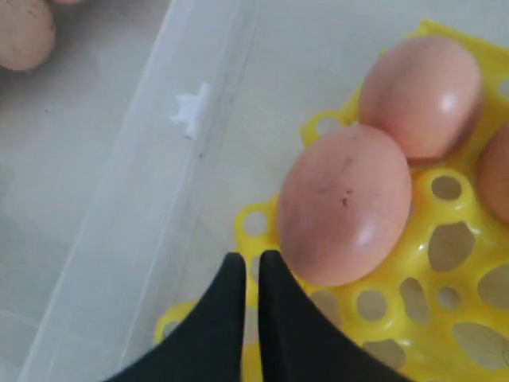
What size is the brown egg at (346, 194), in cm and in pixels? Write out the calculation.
Physical size ≈ 5.5 cm
Edges: (317, 283), (370, 126)
Size in pixels = √((370 - 317)² + (283 - 126)²) = 166 px
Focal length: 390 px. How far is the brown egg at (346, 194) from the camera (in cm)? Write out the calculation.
Depth = focal length · physical size / size in pixels = 390 · 5.5 / 166 = 12.9 cm
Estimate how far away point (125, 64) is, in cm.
25.4
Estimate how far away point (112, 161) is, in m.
0.226
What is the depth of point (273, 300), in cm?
8.8
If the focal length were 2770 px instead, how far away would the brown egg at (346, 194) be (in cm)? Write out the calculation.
Depth = focal length · physical size / size in pixels = 2770 · 5.5 / 166 = 91.8 cm
